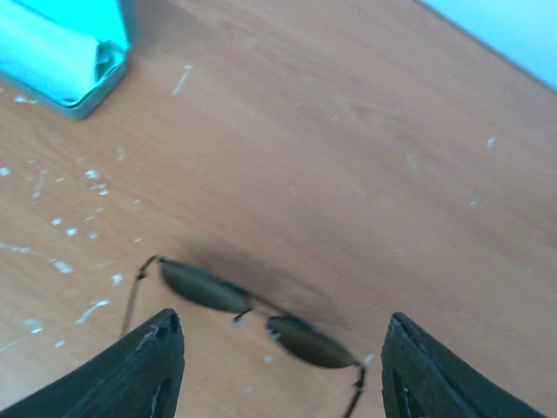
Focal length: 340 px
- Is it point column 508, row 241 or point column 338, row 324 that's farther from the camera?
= point column 508, row 241
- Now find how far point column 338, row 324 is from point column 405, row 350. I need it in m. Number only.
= 0.18
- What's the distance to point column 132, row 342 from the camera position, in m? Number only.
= 0.07
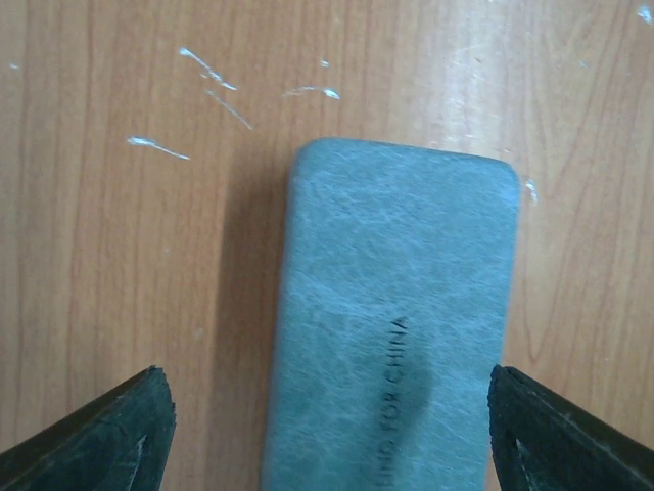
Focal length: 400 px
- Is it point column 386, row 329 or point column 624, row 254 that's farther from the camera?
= point column 624, row 254
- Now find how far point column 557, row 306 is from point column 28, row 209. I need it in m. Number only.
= 0.19
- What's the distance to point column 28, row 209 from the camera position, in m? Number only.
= 0.12
